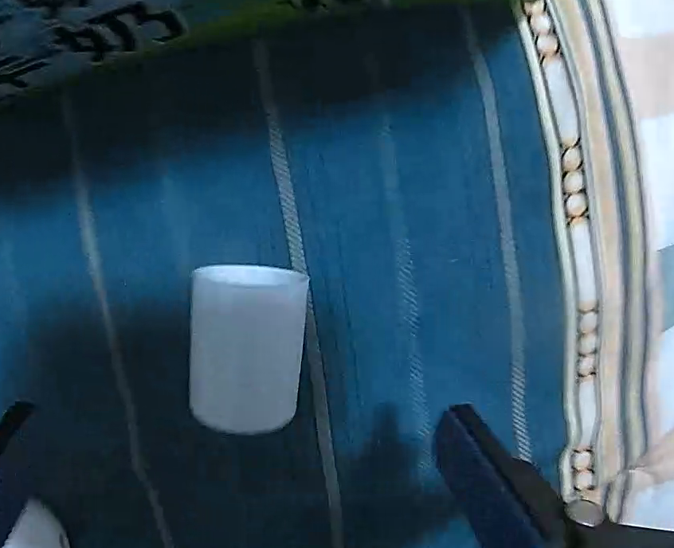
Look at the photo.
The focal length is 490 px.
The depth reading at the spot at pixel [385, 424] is 0.160 metres.
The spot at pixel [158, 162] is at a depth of 0.146 metres.
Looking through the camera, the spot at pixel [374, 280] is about 0.153 metres away.
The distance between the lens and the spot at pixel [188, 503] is 0.162 metres.
